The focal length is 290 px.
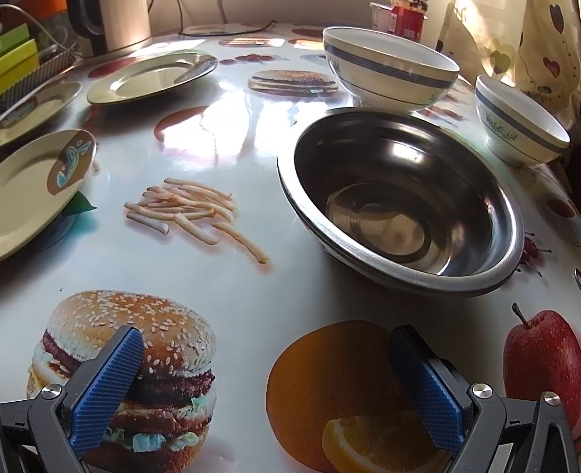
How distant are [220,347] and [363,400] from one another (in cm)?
6.2

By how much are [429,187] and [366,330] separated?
0.101m

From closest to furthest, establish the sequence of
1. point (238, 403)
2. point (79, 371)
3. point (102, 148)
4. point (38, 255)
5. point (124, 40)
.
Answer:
point (79, 371), point (238, 403), point (38, 255), point (102, 148), point (124, 40)

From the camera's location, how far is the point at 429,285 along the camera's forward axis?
0.087 m

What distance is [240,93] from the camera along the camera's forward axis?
0.255 metres

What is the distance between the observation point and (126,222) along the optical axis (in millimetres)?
148

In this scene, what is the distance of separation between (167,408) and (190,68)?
0.324 meters

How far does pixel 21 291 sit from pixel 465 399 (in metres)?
0.211

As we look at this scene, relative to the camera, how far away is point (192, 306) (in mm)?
120

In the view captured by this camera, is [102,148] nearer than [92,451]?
No

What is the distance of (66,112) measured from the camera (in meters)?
0.245

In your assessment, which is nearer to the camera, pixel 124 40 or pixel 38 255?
pixel 38 255

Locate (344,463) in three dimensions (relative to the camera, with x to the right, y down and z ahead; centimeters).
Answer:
(2.2, 8.3, 8.3)

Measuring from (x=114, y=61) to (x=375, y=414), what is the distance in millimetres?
561

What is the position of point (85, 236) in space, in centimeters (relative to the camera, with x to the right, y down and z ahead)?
(-11.9, 0.0, 13.9)

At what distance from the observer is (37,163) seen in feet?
0.585

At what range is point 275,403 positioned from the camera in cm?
9.7

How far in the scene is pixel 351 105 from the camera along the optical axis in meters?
0.253

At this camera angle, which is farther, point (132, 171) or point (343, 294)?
point (132, 171)

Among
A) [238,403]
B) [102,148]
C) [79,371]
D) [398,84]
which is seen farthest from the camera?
[102,148]

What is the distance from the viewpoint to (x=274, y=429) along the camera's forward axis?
0.298 ft

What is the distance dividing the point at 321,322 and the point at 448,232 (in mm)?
94

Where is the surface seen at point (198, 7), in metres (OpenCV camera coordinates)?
(-0.210, -0.569, 0.532)
